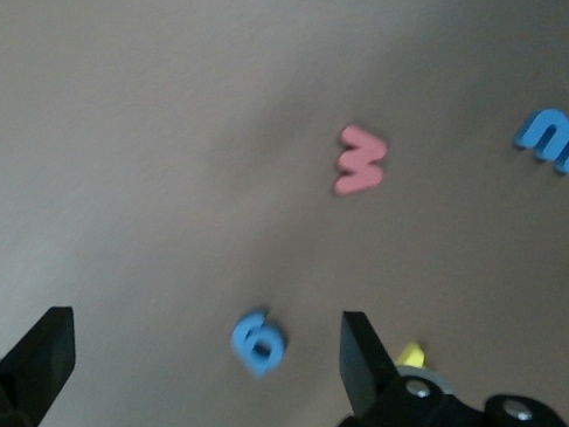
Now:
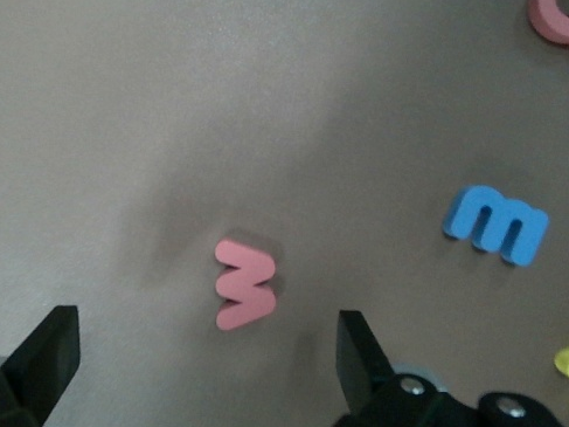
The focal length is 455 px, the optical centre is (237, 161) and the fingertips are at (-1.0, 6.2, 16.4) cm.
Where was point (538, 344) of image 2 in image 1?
out of view
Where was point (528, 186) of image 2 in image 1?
out of view
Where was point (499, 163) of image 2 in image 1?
[568, 94]
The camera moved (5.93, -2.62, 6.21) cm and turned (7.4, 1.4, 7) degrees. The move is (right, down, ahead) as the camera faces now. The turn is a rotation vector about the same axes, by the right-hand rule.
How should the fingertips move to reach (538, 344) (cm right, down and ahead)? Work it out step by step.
In image 1: out of view, so can't triangulate
Estimated depth: about 19.2 cm
Right of the camera: about 12.9 cm
Down from the camera: about 7.8 cm
Offset = (right, down, depth) - fingertips = (12.9, 7.8, 19.2) - (-1.0, 6.2, 16.4) = (13.9, 1.6, 2.8) cm
Between the fingers? no
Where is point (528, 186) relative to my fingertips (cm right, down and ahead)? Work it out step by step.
In image 1: out of view, so can't triangulate
Estimated depth: about 19.1 cm
Right of the camera: about 12.4 cm
Down from the camera: about 1.1 cm
Offset = (right, down, depth) - fingertips = (12.4, 1.1, 19.1) - (-1.0, 6.2, 16.4) = (13.4, -5.1, 2.7) cm
Between the fingers? no
